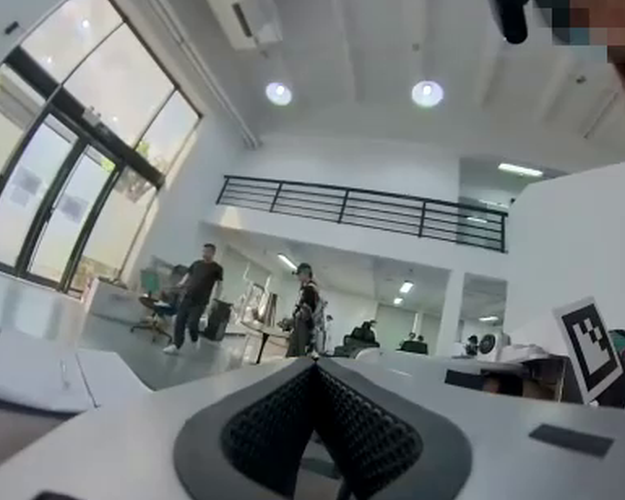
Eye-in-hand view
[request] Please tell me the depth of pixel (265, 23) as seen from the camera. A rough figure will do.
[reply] 10 feet
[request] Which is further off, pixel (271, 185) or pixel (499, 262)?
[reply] pixel (271, 185)
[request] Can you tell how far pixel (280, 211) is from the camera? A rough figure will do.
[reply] 16 feet
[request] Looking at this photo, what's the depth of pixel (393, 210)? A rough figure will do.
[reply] 14 feet
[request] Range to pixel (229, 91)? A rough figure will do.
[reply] 15 feet
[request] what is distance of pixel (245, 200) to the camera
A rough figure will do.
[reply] 17 feet
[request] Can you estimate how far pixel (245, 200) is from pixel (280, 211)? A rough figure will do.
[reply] 3 feet
